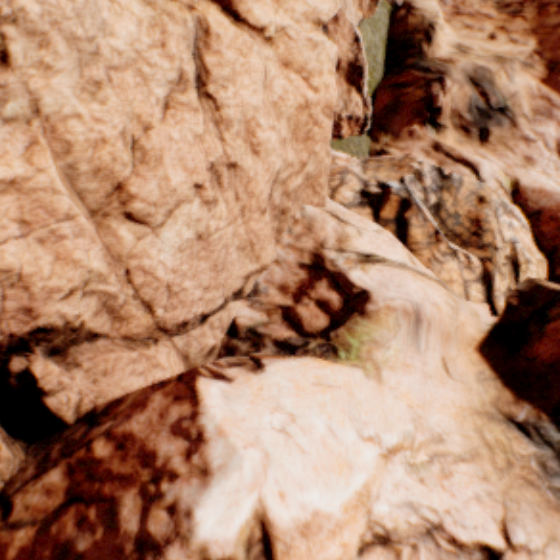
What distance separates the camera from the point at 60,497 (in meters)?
5.87

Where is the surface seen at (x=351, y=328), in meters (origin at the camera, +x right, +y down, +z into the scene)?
(0.98, 0.64, 8.07)

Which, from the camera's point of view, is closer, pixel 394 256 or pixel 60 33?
pixel 60 33

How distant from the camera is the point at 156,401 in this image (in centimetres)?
635

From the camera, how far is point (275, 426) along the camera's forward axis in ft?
19.6

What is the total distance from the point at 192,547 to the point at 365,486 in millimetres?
2069

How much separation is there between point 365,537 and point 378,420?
1.55 meters

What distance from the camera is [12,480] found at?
6.48 m

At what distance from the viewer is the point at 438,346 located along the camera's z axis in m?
8.96

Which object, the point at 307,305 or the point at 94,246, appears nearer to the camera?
the point at 94,246

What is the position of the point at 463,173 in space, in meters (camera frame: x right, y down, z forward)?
(3.64, -2.11, 11.69)

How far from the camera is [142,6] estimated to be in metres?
7.17

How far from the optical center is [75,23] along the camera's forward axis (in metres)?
6.49

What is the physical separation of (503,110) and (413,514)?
388 inches

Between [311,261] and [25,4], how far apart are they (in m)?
4.58

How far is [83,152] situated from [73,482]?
333 cm

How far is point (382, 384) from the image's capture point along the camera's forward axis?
772 centimetres

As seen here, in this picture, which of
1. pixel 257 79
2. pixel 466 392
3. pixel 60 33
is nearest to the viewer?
pixel 60 33

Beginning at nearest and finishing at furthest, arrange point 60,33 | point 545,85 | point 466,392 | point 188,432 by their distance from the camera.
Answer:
point 188,432 → point 60,33 → point 466,392 → point 545,85

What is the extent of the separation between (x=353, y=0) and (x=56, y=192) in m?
8.55

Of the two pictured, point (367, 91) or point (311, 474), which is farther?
point (367, 91)

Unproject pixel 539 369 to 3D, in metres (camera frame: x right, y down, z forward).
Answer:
(4.17, 1.42, 9.39)

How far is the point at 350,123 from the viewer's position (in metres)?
11.8
